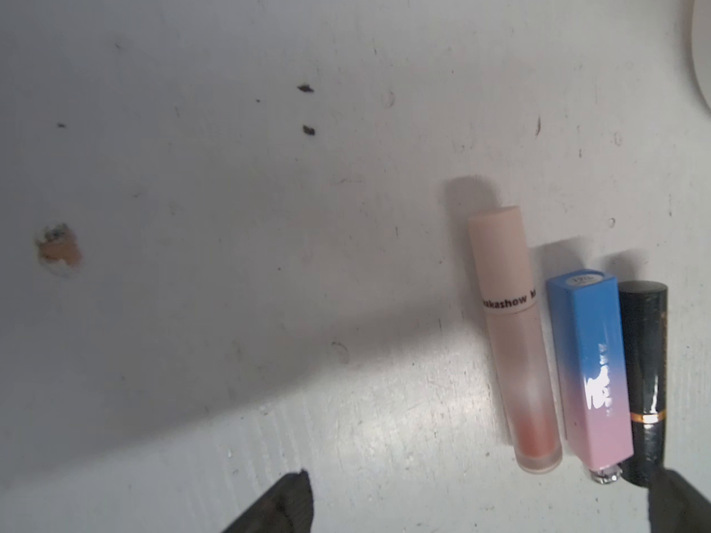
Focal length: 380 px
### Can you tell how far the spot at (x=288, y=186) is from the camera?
Approx. 0.127 m.

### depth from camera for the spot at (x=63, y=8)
Approx. 0.120 m.

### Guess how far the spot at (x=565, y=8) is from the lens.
Approx. 0.118 m.

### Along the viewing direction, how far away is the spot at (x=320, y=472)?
Approx. 0.141 m.

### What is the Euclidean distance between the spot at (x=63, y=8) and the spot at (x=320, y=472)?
Approx. 0.143 m.

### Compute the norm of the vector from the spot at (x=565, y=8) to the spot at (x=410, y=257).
Approx. 0.099 m.

